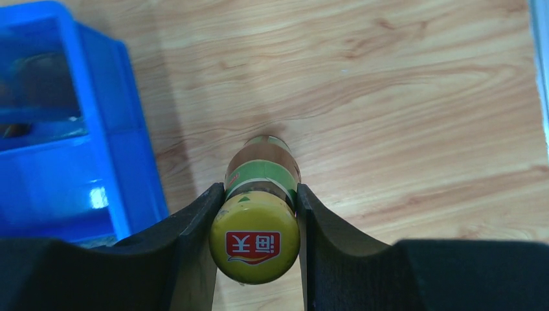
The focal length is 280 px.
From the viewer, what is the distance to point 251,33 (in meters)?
0.269

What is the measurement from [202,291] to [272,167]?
63mm

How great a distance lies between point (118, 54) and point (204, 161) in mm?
127

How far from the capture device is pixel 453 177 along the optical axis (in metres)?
0.290

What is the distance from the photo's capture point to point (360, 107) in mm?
280

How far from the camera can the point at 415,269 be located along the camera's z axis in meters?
0.032

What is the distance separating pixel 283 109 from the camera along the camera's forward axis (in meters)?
0.279

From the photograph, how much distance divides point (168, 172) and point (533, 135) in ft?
1.241

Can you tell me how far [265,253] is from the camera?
0.097 m

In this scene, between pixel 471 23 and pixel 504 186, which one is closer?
pixel 471 23

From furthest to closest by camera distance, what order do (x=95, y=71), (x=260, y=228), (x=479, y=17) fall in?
(x=479, y=17) → (x=95, y=71) → (x=260, y=228)

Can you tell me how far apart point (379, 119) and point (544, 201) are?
200 mm

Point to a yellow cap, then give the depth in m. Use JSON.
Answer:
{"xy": [254, 246], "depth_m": 0.097}

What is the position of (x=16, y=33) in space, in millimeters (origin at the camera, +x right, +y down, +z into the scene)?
(-180, -85, 195)

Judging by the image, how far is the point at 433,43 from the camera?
0.271 meters

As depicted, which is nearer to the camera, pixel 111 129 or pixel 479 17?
pixel 111 129

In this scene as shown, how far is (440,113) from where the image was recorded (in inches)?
11.07

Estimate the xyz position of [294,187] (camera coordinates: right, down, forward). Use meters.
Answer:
(0.011, 0.016, 0.134)
